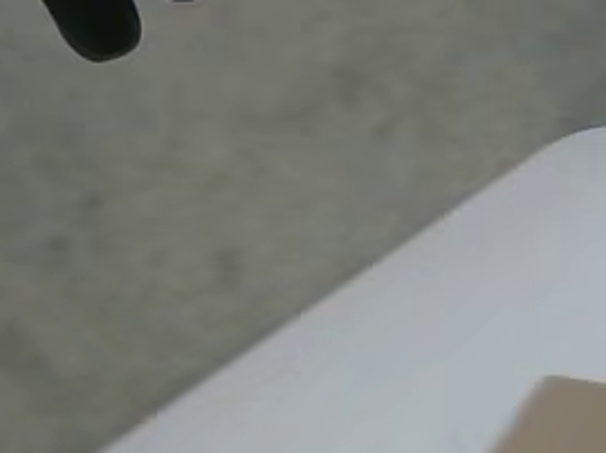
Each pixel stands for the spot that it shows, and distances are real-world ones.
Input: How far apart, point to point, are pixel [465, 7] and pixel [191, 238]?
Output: 38.0 cm.
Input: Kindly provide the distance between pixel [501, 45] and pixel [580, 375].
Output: 52.8 cm.
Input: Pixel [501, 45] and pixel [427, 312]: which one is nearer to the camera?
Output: Pixel [427, 312].
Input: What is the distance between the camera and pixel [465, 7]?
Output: 89.4 cm.
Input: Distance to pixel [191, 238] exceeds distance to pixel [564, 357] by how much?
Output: 23.4 cm.
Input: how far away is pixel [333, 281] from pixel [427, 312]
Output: 16.3 cm.
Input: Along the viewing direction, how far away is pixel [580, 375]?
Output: 47.5 cm.
